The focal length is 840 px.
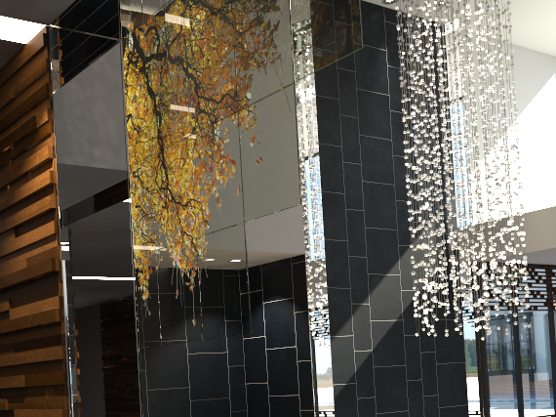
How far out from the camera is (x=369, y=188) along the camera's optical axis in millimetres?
10425

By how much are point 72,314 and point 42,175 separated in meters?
0.54

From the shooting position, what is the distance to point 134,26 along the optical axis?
3.37m

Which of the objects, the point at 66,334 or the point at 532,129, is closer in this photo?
the point at 66,334

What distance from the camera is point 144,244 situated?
511cm

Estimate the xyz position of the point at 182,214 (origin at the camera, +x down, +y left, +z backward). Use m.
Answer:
(0.04, 0.54, -4.79)

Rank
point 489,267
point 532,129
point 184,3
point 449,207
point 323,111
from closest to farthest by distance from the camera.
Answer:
point 184,3, point 449,207, point 323,111, point 489,267, point 532,129

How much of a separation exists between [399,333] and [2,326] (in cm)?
738

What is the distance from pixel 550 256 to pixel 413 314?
2.16 metres

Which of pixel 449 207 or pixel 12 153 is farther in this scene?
pixel 449 207

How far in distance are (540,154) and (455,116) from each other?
379 cm

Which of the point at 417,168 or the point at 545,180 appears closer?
the point at 417,168

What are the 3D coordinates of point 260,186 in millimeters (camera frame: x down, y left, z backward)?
(-102, 86, -4228)

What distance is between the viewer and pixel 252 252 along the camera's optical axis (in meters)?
9.24

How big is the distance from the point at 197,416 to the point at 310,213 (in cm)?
274

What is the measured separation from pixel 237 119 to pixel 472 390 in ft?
25.0

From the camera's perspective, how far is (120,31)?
134 inches

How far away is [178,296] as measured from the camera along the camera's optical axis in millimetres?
4769

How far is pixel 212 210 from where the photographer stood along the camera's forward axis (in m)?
4.56

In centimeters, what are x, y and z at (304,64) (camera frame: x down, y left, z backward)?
(-64, -12, -403)

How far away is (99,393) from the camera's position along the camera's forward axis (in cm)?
310

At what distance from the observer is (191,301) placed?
4658 mm

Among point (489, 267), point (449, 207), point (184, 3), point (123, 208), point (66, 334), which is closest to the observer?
point (66, 334)
